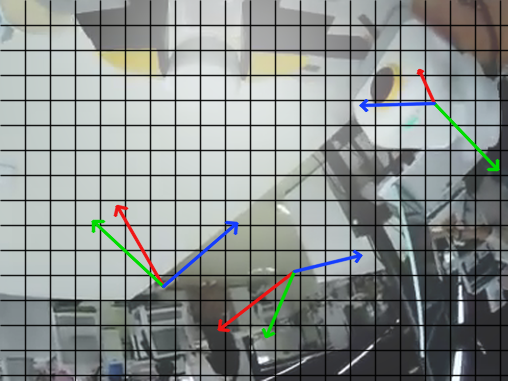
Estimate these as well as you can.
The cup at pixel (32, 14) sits 115 mm from the camera.
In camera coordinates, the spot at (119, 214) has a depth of 468 mm.
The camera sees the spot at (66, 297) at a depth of 713 mm.
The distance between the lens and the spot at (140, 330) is 2460 mm.
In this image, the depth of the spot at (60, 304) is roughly 1814 mm.
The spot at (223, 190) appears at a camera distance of 523 mm.
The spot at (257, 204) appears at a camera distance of 2230 mm.
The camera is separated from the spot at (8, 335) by 838 mm.
